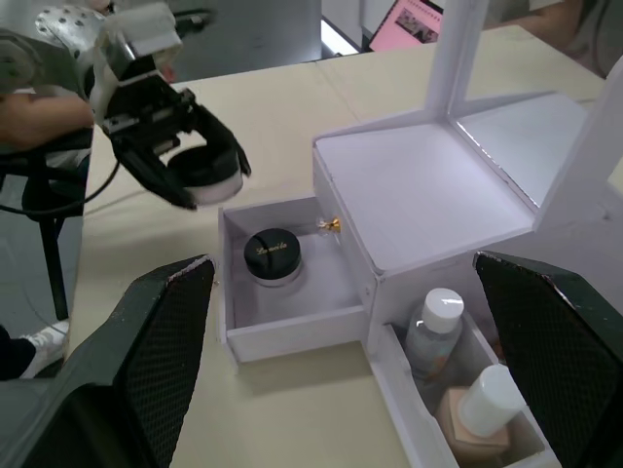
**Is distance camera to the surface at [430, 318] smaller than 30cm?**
Yes.

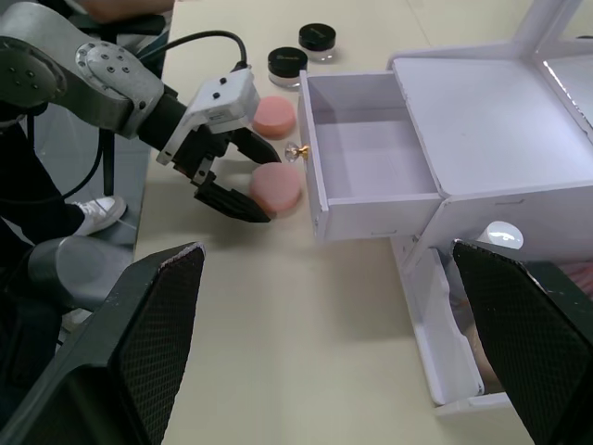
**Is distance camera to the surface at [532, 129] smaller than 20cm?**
No.

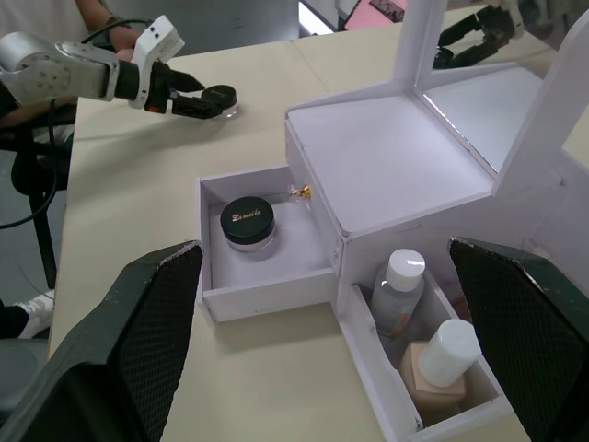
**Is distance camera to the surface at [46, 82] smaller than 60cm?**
Yes.

